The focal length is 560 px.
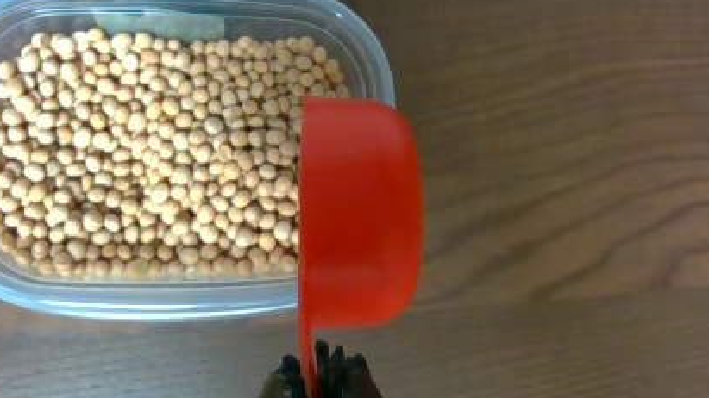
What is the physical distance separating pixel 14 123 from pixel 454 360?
8.76 inches

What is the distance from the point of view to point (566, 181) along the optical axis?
1.002ft

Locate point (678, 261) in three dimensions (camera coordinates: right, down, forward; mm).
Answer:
(173, 34, 316)

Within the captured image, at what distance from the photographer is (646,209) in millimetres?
315

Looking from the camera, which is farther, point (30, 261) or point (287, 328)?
point (287, 328)

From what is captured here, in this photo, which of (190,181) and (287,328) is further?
(287,328)

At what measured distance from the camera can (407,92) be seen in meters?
0.29

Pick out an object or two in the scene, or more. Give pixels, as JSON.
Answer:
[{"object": "red scoop", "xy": [357, 216]}]

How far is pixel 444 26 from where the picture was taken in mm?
297

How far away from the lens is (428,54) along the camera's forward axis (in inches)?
11.55

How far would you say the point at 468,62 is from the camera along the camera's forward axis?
298 millimetres

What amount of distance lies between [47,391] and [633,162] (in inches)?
12.47

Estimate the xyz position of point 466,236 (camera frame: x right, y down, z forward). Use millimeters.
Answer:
(56, 19, 290)

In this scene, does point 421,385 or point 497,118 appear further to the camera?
point 497,118

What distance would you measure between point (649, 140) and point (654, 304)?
0.09 m

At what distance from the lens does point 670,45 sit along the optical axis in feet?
1.07

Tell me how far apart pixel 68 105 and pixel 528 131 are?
8.74 inches

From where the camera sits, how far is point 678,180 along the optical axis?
321 millimetres
